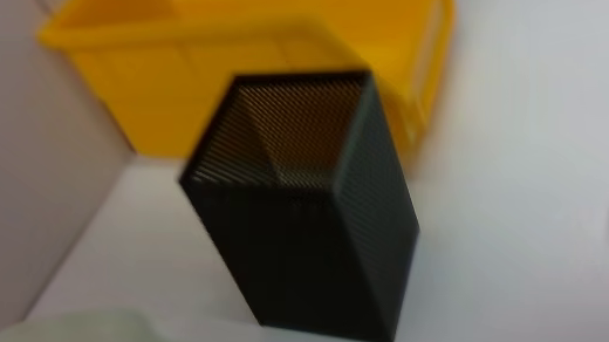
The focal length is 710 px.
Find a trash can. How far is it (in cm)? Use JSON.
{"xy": [303, 237], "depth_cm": 30.0}
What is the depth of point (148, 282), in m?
0.42
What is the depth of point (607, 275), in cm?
32.7
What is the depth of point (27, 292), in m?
0.43
